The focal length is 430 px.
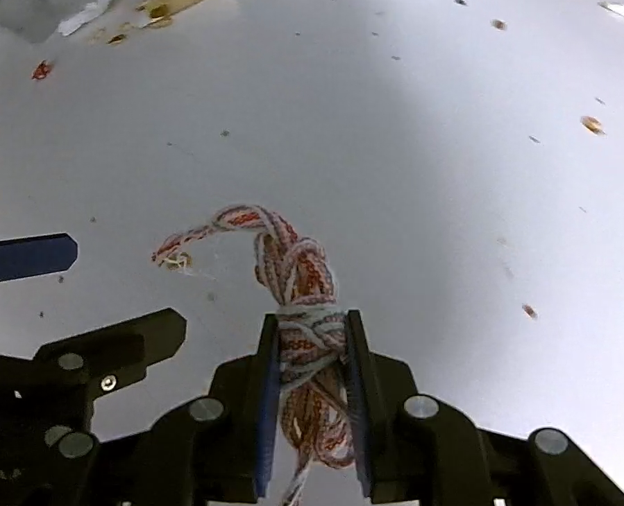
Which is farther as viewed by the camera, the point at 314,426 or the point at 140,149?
the point at 140,149

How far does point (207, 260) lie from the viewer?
11.62 inches

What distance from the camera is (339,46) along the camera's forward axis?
0.33 m

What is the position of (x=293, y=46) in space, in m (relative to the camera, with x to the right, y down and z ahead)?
(-0.016, -0.181, 0.341)

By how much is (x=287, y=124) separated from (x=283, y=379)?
242mm

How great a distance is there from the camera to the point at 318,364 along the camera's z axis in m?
0.11

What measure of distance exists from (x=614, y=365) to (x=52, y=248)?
324 mm

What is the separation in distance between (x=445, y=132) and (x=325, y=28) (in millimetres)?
152

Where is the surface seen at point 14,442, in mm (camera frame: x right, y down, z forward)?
(-61, 41, 66)

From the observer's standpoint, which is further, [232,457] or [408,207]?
[408,207]

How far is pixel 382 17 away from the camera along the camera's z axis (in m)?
0.33

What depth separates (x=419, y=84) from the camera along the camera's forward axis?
303 millimetres

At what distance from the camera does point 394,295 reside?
0.26 m

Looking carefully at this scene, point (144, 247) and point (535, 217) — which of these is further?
point (144, 247)

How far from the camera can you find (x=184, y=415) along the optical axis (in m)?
0.07

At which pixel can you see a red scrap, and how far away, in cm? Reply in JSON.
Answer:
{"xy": [41, 70], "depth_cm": 41.1}

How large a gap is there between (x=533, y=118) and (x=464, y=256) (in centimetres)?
12.4

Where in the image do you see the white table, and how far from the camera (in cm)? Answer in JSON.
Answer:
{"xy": [384, 115], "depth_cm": 30.1}

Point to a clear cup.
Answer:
(19, 7)

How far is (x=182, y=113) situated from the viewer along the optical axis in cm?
34.4
